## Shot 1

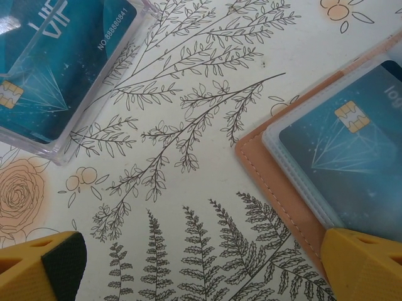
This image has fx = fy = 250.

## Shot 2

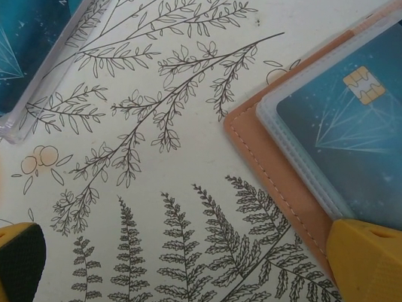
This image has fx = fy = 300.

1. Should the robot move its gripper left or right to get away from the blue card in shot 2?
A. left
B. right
A.
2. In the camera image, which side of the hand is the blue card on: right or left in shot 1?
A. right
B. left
A.
